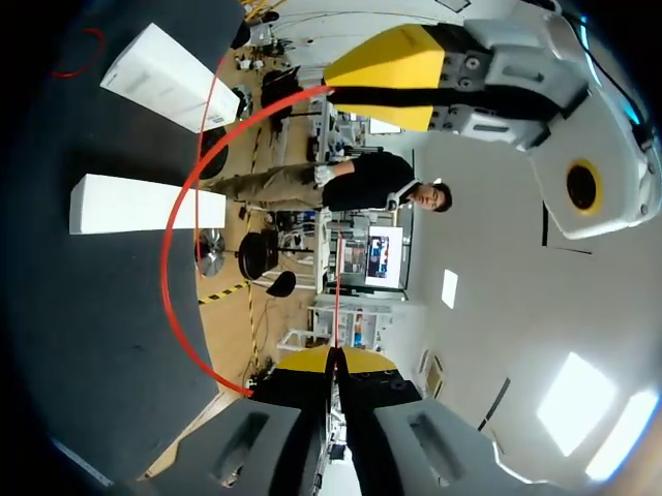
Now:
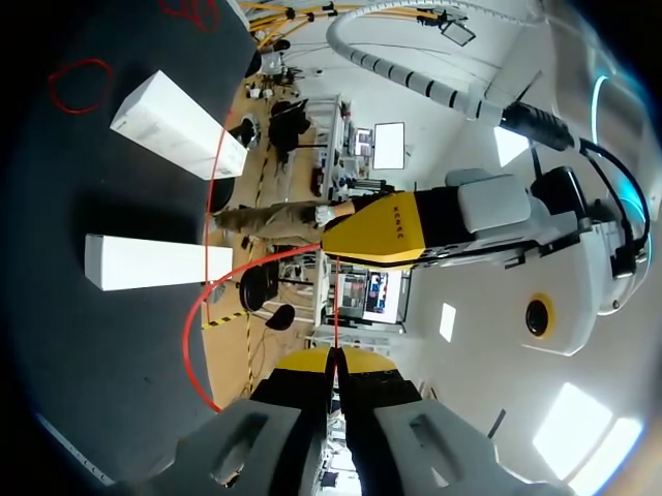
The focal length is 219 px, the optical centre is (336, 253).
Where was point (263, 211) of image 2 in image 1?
[260, 175]
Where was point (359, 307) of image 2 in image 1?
[361, 272]
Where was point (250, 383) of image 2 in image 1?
[255, 357]
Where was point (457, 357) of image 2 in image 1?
[460, 324]
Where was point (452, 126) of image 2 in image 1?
hidden
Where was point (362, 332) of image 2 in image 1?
[364, 300]
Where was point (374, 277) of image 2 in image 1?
[375, 241]
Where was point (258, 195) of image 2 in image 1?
[253, 165]
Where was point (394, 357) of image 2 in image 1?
[397, 326]
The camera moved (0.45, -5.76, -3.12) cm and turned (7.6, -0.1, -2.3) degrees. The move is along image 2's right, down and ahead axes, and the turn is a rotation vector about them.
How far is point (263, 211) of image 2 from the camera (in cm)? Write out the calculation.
In image 1: (260, 175)
Lens distortion: too large to triangulate
Depth ≈ 131.2 cm
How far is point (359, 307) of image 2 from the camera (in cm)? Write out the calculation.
In image 1: (361, 272)
Lens distortion: small
With the camera's turn undone = (361, 272) rotated by (-7.6, 0.1, 2.3) degrees = (361, 303)
Shift in y = 303 − 307 = -4 px, too small to triangulate
Depth ≈ 227.5 cm
